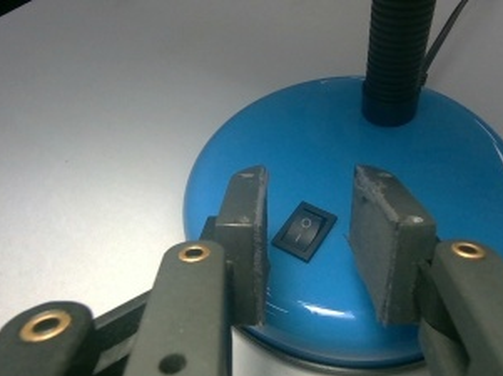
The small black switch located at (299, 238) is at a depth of 12.6 centimetres.
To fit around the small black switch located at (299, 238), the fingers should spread 1.5 centimetres.
